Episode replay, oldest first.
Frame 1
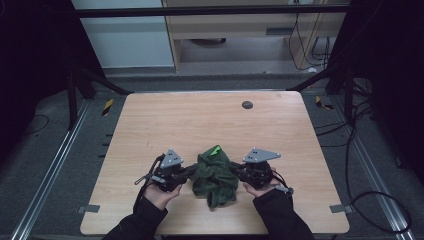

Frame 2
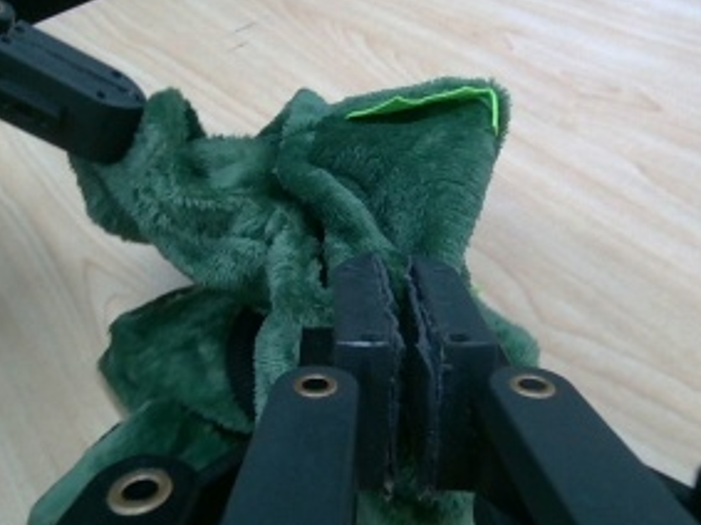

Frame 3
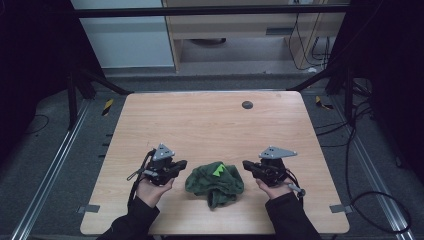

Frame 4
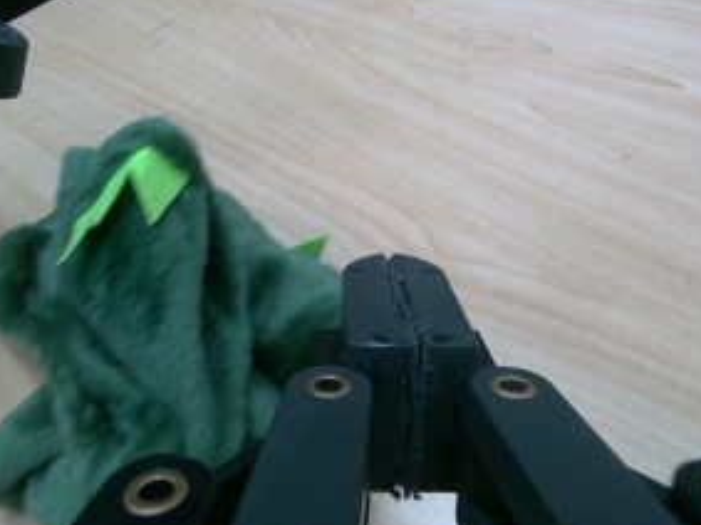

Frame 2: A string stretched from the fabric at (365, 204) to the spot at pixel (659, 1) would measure 0.364m.
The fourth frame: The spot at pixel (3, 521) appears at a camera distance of 0.186m.
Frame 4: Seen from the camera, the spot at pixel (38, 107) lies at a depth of 0.360m.
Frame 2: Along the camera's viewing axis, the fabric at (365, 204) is 0.121m out.
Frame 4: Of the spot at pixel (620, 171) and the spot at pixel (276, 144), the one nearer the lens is the spot at pixel (620, 171).
